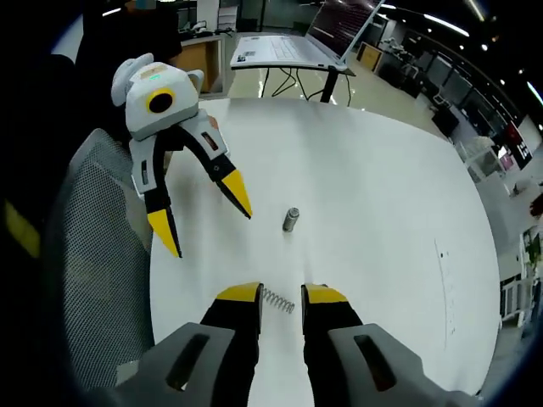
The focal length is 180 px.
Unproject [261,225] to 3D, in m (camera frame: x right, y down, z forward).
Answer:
(-0.025, 0.028, 0.275)

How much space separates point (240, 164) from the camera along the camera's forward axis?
0.32m

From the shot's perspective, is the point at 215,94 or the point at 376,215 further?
the point at 215,94

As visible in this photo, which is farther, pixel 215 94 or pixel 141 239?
pixel 215 94

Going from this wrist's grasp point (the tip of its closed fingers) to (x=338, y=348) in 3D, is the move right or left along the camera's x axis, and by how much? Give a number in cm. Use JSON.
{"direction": "right", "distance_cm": 1.7}

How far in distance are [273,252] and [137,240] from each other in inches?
9.09

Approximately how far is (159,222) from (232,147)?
0.24m

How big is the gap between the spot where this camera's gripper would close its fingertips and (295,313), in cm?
13.0

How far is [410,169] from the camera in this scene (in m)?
0.39

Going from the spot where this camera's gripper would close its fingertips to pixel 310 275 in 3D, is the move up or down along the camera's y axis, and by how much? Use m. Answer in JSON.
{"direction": "down", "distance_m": 0.038}

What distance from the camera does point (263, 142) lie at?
35.6cm

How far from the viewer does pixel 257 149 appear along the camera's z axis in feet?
1.13

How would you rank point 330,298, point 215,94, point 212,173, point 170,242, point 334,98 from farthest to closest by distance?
point 334,98, point 215,94, point 212,173, point 170,242, point 330,298

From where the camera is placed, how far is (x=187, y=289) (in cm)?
21.5

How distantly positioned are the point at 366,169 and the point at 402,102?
405.4 centimetres

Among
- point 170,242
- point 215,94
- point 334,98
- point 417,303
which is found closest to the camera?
point 170,242

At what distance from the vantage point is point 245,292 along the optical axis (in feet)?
0.32

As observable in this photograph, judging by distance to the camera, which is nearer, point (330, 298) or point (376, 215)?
point (330, 298)

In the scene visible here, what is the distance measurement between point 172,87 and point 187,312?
10.64 inches

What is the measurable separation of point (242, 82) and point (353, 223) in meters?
2.51

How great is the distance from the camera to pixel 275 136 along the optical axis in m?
0.37

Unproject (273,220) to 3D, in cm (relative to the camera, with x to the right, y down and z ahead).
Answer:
(-0.7, 2.1, 28.1)

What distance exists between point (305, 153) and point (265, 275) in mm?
249

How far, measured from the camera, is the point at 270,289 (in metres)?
0.23

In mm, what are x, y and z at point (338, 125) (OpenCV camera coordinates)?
(160, -214, 421)

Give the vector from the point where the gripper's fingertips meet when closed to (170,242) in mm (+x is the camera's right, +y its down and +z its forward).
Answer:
(-105, -29, 18)

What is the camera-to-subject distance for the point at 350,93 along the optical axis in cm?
226.2
